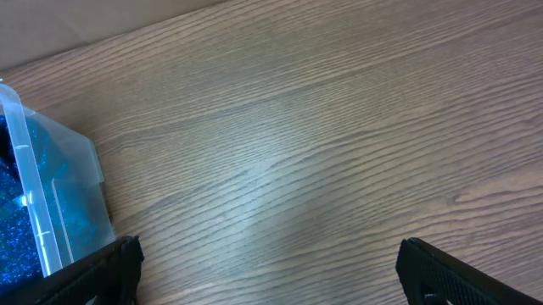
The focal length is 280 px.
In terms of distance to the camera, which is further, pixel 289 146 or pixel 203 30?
pixel 203 30

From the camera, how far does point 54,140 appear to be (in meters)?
0.31

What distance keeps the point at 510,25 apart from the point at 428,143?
8.65 inches

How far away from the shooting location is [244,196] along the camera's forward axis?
361 mm

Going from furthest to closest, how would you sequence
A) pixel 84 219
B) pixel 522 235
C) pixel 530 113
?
pixel 530 113 → pixel 522 235 → pixel 84 219

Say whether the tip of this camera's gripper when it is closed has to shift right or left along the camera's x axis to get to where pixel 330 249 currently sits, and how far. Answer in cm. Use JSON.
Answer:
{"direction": "right", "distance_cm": 7.8}

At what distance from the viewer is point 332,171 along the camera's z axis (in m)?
0.36

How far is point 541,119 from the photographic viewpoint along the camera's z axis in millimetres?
369

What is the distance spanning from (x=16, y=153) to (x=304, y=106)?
12.29 inches

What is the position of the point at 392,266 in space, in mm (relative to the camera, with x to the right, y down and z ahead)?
(154, 144, 341)

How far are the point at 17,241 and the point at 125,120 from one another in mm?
181

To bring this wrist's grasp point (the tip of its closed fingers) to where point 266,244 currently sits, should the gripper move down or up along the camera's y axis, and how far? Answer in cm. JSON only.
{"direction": "down", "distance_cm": 8.4}

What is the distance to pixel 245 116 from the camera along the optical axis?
38.1 cm

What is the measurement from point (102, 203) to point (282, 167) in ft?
0.78

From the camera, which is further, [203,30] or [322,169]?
[203,30]

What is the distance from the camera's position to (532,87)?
1.237ft

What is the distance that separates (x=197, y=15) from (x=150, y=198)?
0.28 metres

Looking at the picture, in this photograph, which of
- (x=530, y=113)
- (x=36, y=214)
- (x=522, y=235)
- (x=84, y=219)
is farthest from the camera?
(x=530, y=113)

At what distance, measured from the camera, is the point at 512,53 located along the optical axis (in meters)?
0.39

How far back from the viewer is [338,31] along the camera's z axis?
40.0cm

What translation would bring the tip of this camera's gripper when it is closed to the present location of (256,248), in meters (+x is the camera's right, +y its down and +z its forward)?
(-0.015, 0.089, 0.254)

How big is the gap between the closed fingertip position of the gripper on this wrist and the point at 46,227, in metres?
0.24

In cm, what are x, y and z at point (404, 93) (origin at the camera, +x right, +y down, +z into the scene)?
(18.8, -8.0, 38.1)

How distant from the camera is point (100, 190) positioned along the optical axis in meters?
0.36

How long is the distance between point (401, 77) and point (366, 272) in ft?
0.88

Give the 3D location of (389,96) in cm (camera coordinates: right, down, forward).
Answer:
(16.6, -7.7, 38.1)
